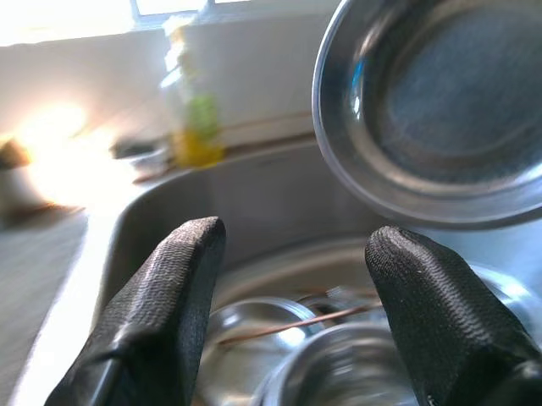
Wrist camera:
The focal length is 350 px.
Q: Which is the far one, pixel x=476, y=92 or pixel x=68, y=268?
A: Pixel x=68, y=268.
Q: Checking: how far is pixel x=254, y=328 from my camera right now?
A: 44.6 cm.
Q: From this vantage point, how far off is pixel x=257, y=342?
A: 43.2 cm.
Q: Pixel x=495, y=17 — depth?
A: 19.3 cm.
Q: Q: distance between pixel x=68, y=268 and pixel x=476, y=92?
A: 31.5 cm.
